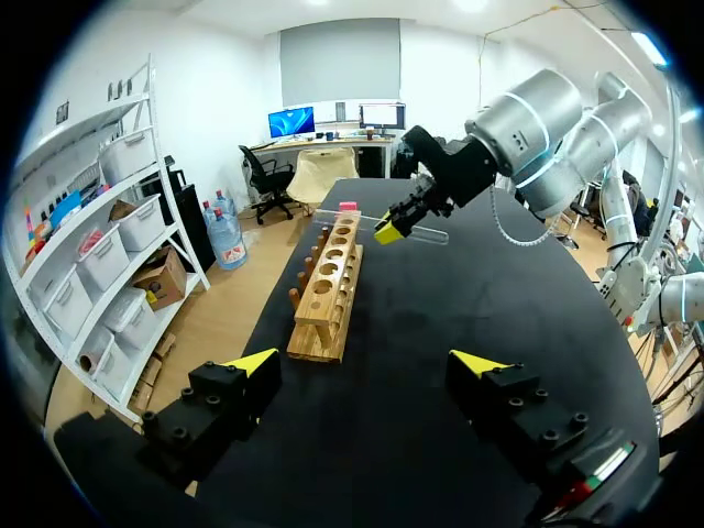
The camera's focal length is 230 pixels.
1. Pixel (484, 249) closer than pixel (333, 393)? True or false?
false
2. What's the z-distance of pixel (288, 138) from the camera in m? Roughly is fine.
2.47 m
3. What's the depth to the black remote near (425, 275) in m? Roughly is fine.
There isn't a black remote in this view.
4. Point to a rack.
(325, 290)
